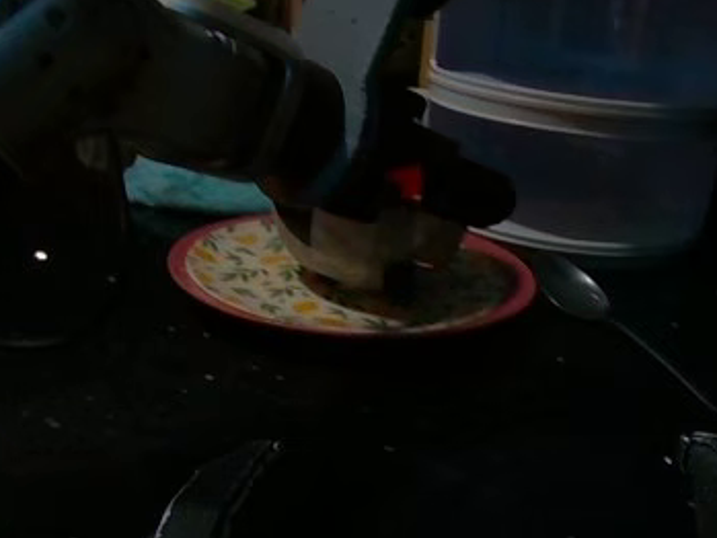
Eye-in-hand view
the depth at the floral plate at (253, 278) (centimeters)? approx. 48.7 cm
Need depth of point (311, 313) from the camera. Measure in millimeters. approx. 444 mm
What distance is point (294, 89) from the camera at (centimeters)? approx. 30.1 cm
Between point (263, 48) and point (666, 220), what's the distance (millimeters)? approx. 387 mm
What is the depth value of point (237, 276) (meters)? approx. 0.486 m
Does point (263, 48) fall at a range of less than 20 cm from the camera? nope
